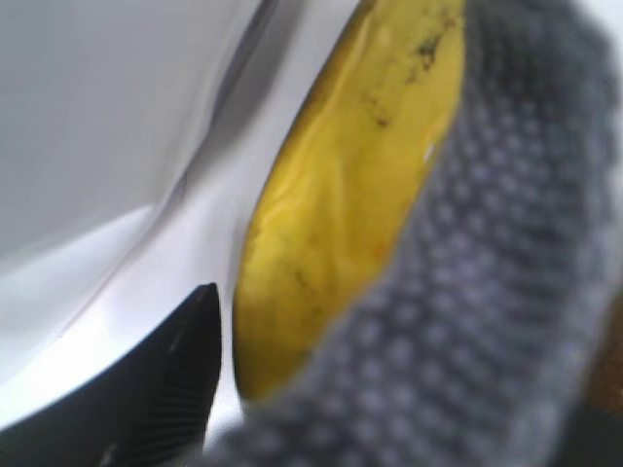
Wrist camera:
point x=190, y=367 z-depth: 92 mm
which farther point x=145, y=141 or point x=542, y=416: point x=145, y=141
distance to point x=21, y=374 minus distance to point x=124, y=376: 78 mm
est. distance point x=21, y=374 to point x=124, y=376: 105 mm
point x=220, y=224 depth (from camera): 147 mm
